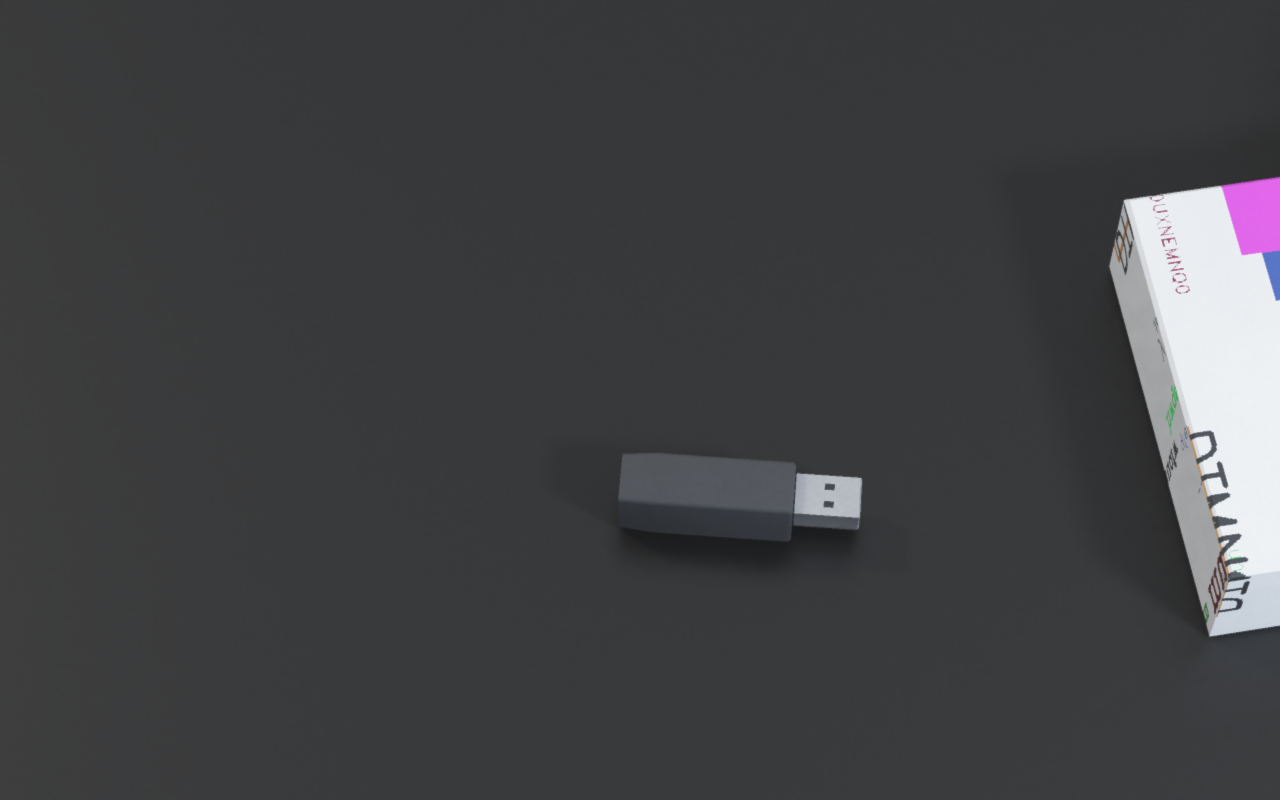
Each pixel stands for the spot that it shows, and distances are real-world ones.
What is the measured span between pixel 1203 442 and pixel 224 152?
0.196 meters

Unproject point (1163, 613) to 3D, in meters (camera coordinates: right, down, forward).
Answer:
(0.094, 0.038, 0.637)

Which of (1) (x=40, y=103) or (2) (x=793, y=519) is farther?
(1) (x=40, y=103)

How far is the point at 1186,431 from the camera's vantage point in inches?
24.71

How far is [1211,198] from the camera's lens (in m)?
0.649

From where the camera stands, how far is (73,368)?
661 mm

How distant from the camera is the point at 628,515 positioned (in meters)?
0.639

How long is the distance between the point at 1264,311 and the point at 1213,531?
4.5 cm

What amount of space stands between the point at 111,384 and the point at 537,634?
9.5cm

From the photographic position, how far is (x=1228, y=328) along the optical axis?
636 mm

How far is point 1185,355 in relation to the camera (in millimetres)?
633

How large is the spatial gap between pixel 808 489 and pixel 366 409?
84 millimetres

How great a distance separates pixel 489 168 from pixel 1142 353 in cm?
12.9

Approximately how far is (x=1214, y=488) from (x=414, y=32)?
18.5 centimetres

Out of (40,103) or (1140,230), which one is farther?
(40,103)

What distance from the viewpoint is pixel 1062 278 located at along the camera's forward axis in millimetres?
670

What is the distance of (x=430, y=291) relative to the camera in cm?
66.9

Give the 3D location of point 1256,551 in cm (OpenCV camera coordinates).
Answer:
(10.6, 2.6, 61.4)

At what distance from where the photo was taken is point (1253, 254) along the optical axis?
0.643 m

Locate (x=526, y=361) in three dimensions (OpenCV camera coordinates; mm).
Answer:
(-21, -7, 662)
